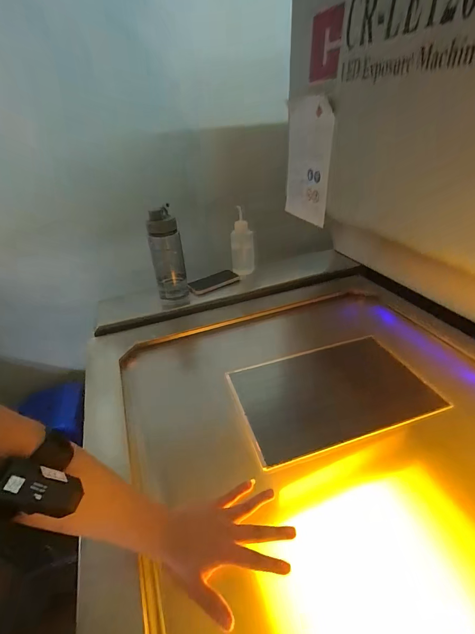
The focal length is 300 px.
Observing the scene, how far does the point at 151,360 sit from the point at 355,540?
611 mm

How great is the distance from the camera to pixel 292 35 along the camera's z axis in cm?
84.0

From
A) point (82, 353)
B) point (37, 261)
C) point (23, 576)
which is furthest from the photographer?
point (82, 353)

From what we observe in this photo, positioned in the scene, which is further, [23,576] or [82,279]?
[82,279]

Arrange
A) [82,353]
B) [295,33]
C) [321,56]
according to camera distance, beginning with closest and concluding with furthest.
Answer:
[321,56] < [295,33] < [82,353]

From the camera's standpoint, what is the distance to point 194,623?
50.9cm

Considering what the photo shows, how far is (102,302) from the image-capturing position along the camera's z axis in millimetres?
1479

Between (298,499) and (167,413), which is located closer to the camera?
(298,499)

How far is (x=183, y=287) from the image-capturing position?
36.83 inches

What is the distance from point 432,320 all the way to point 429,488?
413 mm

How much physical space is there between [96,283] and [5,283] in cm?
39.2

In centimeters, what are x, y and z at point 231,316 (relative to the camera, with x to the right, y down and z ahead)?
(-1.7, -0.1, 86.7)

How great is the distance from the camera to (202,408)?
2.858 feet

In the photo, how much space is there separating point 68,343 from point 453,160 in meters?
1.69

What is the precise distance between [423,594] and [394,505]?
13.9 cm

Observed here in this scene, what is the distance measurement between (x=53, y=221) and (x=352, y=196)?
3.509 ft

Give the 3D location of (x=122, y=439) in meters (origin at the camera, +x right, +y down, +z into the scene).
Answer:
(-0.227, 0.243, 0.602)

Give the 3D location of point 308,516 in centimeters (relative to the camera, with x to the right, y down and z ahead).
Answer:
(15.7, 44.1, 67.1)

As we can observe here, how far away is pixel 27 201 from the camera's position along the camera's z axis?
1103mm

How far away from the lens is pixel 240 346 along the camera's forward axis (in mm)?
861

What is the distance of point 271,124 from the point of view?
4.011 ft

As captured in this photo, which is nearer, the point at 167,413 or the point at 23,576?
the point at 23,576

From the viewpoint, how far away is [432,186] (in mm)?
801
